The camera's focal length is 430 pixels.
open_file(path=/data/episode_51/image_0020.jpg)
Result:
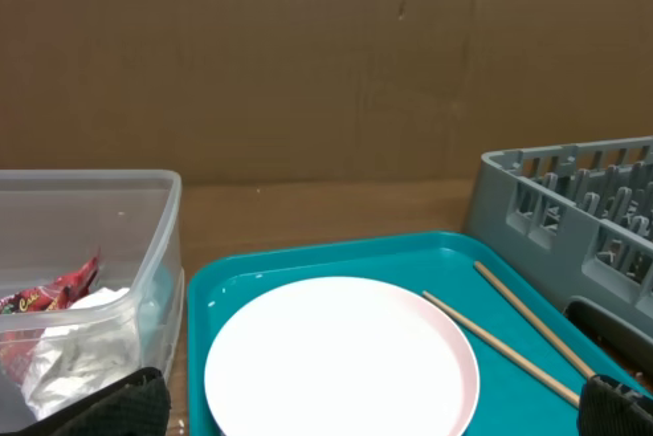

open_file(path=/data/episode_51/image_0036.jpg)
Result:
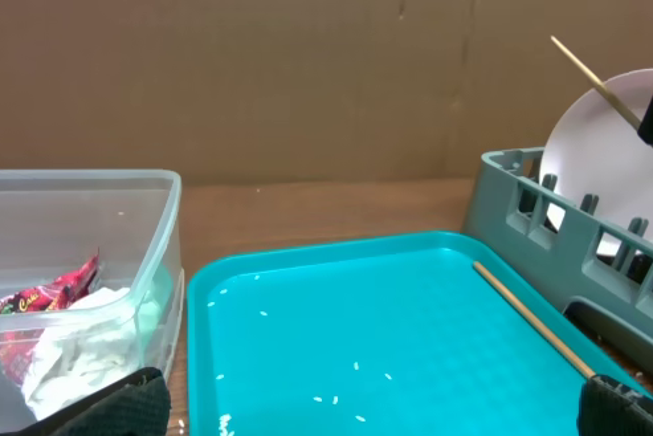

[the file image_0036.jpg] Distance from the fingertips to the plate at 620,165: four hundred forty-four millimetres.
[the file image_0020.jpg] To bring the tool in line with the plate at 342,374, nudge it left.
